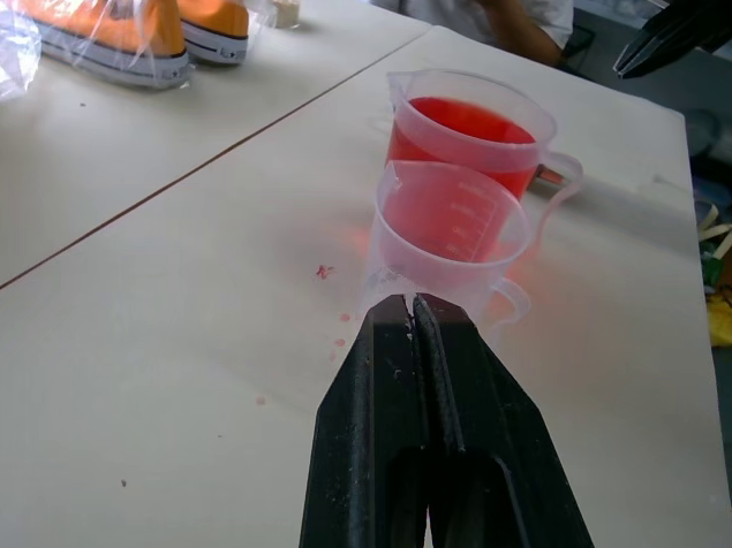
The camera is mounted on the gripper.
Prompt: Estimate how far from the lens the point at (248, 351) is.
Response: That's 23.3 cm.

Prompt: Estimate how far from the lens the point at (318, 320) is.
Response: That's 25.6 cm.

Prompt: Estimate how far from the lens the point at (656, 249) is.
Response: That's 37.3 cm.

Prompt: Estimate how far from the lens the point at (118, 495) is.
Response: That's 17.6 cm.

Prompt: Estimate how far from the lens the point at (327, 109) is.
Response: That's 43.5 cm.

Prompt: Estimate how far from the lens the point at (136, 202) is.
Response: That's 29.4 cm.

